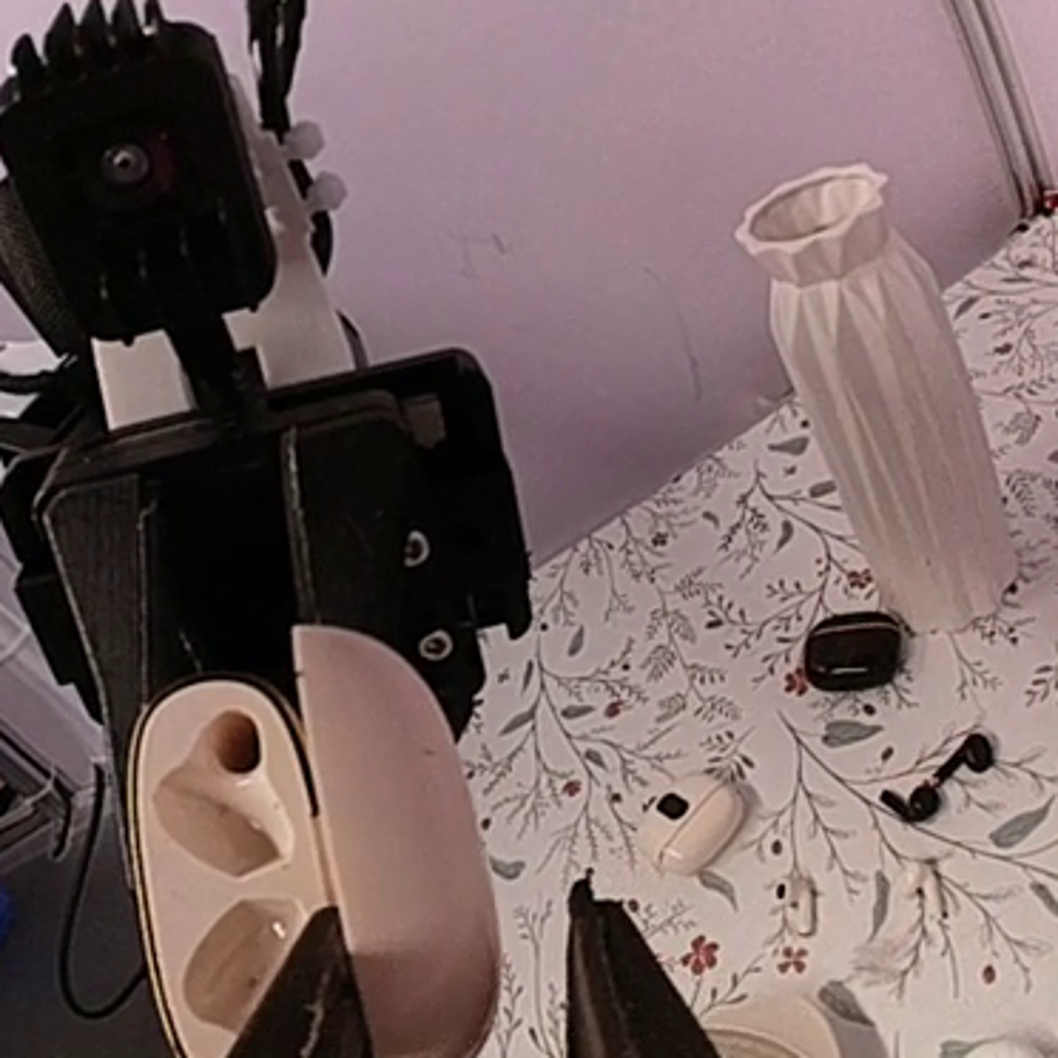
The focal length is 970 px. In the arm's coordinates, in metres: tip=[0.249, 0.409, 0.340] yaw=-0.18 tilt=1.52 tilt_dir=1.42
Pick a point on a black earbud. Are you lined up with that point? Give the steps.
Black earbud: pixel (976, 752)
Where the gripper would land if it went straight down: (465, 943)
Error right in the image ≈ 0.091 m
Error up in the image ≈ 0.218 m
Image right, in the arm's axes = (cos(yaw), sin(yaw)) = (cos(-0.18), sin(-0.18)) = (0.984, -0.179)
Image up, in the arm's axes = (-sin(yaw), cos(yaw)) = (0.179, 0.984)
Move = error right · image right + error up · image up = 0.091 · (0.984, -0.179) + 0.218 · (0.179, 0.984) = (0.129, 0.198) m
Goal = tip + move = (0.249, 0.409) + (0.129, 0.198) = (0.378, 0.607) m
Length of the move = √(0.129² + 0.198²) = 0.236 m
Lined up (within 0.02 m)? 0.236 ≥ 0.02, so no
